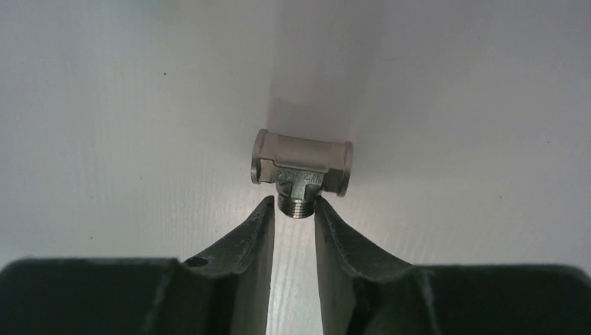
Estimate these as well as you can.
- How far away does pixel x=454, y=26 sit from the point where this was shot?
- Estimated at 12.4 centimeters.
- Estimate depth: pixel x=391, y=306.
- Looks like 4.1 centimeters.
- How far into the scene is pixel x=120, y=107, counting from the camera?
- It's 15.3 centimeters away.
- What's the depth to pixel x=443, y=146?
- Close to 14.5 centimeters.
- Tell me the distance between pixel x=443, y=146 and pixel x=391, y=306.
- Roughly 12.3 centimeters in a straight line.
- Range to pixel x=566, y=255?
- Estimated at 16.4 centimeters.
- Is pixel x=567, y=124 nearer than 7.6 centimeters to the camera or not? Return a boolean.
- False
